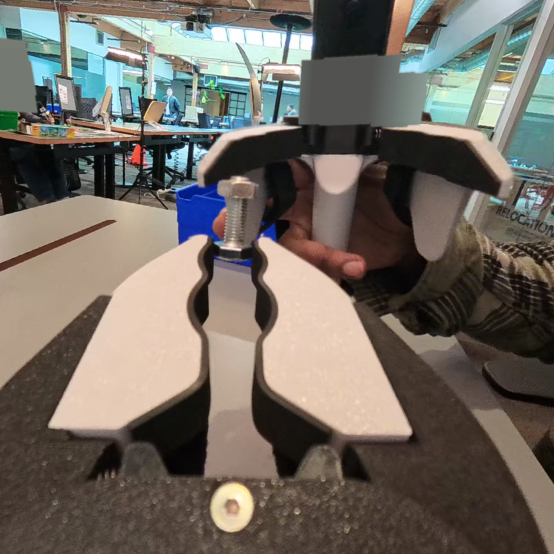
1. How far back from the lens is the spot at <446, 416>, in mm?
about 72 mm
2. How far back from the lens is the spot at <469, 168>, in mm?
about 131 mm
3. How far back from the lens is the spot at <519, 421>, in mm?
about 460 mm
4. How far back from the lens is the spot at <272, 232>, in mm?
about 503 mm
